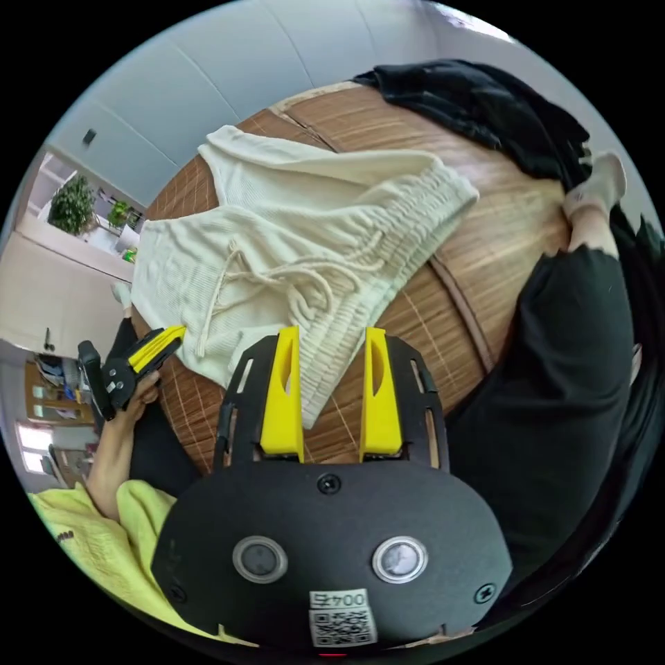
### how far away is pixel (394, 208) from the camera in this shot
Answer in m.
0.191 meters

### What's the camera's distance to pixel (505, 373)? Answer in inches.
6.4 inches

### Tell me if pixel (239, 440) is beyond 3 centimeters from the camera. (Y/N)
Y

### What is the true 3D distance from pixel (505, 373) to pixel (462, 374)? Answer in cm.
5.1 centimeters

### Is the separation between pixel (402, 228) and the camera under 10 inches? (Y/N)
Y

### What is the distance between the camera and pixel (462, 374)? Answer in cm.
19.3 centimeters

